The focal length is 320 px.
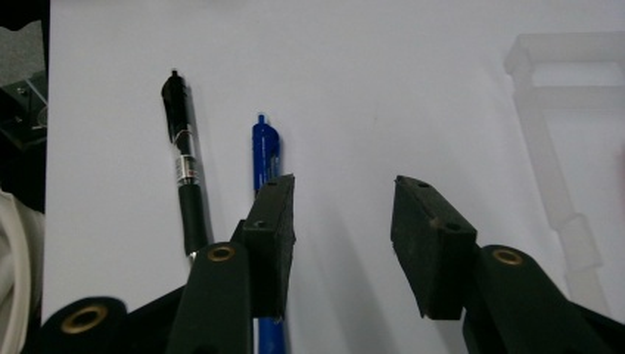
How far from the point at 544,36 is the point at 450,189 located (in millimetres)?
116

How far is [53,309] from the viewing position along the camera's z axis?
158 mm

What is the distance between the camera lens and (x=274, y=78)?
0.218 meters

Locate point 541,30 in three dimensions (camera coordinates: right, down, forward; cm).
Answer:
(15.9, -10.1, 22.0)

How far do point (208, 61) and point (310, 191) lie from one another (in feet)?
0.426

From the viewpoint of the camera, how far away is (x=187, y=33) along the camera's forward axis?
24.8 centimetres

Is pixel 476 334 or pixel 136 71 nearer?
pixel 476 334

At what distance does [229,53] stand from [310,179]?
4.76 inches

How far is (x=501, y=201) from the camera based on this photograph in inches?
6.52

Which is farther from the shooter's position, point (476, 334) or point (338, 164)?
point (338, 164)

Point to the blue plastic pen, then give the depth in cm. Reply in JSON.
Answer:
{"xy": [266, 151], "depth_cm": 17.9}

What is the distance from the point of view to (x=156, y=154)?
197 mm

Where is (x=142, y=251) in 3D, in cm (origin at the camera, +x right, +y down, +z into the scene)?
(-9.0, 3.9, 16.8)

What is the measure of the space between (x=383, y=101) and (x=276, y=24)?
0.109 metres

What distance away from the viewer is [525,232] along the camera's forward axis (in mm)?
158

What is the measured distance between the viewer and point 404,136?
189 mm

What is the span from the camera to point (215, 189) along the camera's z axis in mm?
182
